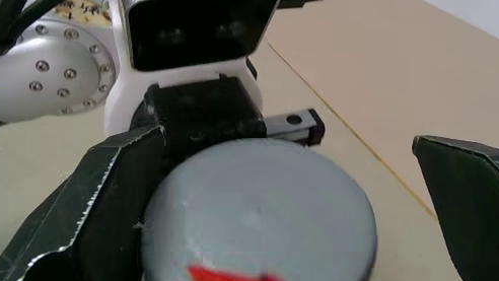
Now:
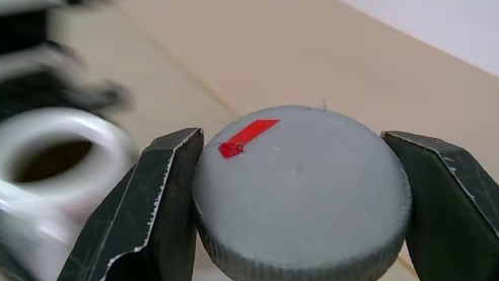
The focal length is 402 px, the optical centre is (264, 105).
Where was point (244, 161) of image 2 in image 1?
moved
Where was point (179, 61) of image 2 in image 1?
[313, 79]
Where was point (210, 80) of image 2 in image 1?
[346, 104]
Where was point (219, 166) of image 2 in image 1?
moved
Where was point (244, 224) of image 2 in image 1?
moved
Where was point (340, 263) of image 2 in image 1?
moved
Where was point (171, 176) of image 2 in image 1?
on the gripper
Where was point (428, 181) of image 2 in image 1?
on the gripper
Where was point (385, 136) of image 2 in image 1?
on the gripper
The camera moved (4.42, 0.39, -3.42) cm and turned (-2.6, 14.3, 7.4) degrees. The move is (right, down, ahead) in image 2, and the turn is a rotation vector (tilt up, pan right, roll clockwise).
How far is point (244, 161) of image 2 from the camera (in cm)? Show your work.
Same point in image 1: it moved, so can't triangulate
Depth: about 9.0 cm
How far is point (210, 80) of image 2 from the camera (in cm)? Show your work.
Same point in image 1: (346, 104)
Lens distortion: small
Corrected for the turn = (346, 104) rotated by (2.6, -14.3, -7.4) degrees = (243, 82)
Parallax in x = 243 - 210 = 33 px
Pixels from centre = 243 - 264 = -21 px
Depth = (focal length * move right - pixels from centre * move ahead) / parallax = (402 * 4.42 - (-21) * (-3.42)) / 33 = (1776.84 - 71.82) / 33 = 1705.02 / 33 = 51.7 cm
